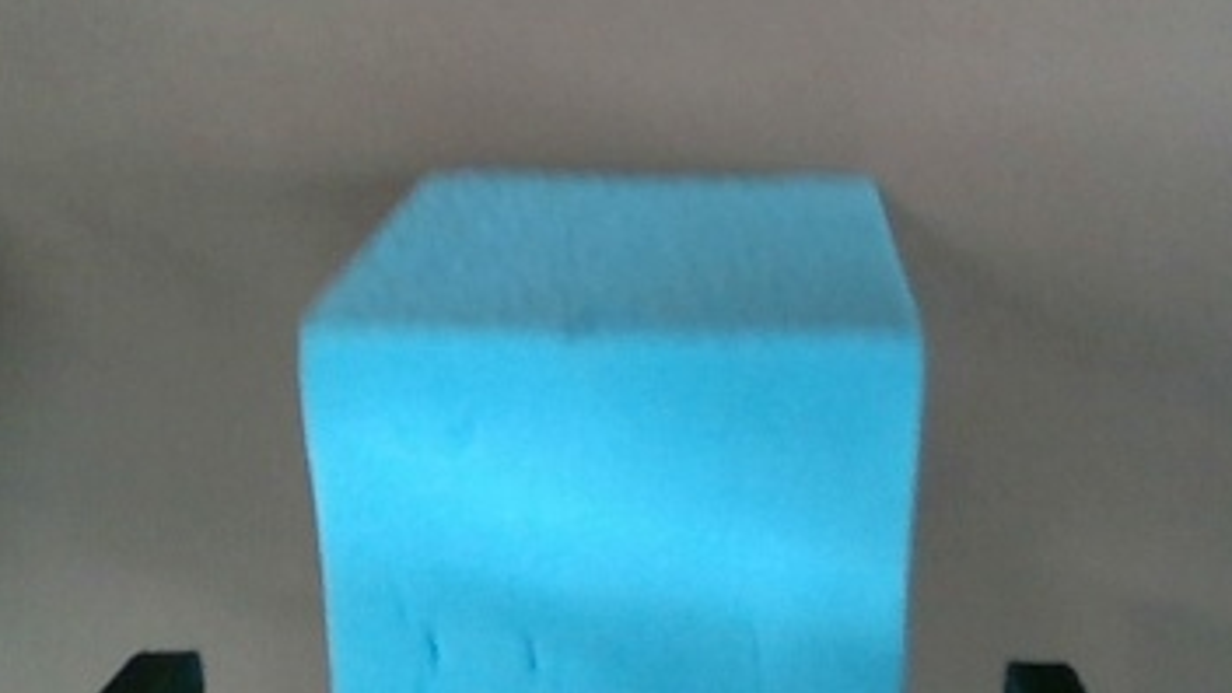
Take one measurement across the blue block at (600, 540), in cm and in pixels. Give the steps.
Physical size ≈ 5.5 cm
Edges: (324, 537), (909, 545)
Size in pixels = sqrt((909 - 324)^2 + (545 - 537)^2) = 585 px
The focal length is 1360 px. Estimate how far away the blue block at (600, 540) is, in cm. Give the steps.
Depth = focal length * physical size / size in pixels = 1360 * 5.5 / 585 = 12.8 cm
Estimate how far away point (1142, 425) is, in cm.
18.7
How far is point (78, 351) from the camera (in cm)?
18.8
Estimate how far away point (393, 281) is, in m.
0.14
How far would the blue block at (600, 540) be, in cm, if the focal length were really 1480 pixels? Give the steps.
Depth = focal length * physical size / size in pixels = 1480 * 5.5 / 585 = 13.9 cm
